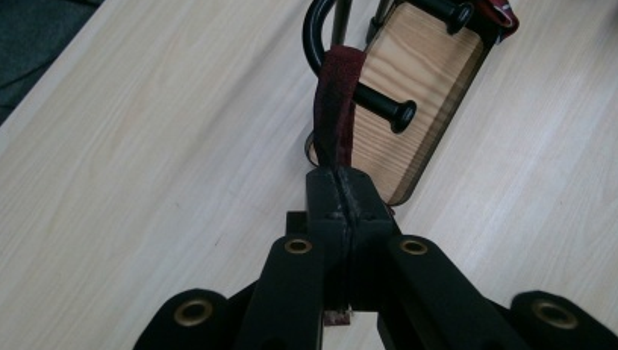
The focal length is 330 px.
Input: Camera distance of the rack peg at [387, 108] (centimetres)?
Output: 11 centimetres
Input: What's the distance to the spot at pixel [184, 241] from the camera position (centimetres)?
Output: 30 centimetres
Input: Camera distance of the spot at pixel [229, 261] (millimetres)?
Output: 298 millimetres
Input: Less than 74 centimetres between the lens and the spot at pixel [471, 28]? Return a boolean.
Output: true
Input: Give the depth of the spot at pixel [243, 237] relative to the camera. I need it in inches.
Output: 12 inches
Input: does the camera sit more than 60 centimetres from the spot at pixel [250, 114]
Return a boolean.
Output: false
